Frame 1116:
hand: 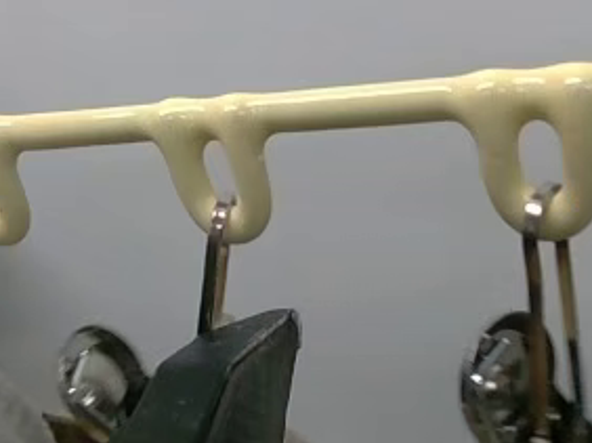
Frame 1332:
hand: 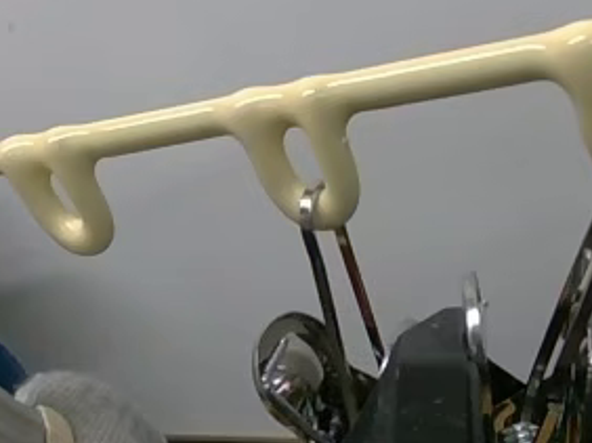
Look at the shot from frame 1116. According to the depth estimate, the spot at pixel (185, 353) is 0.091 meters from the camera.
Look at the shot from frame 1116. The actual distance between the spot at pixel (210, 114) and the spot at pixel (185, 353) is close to 0.060 meters.
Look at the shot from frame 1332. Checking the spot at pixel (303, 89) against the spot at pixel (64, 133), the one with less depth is the spot at pixel (303, 89).
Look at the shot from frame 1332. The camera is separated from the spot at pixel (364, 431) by 0.075 meters.
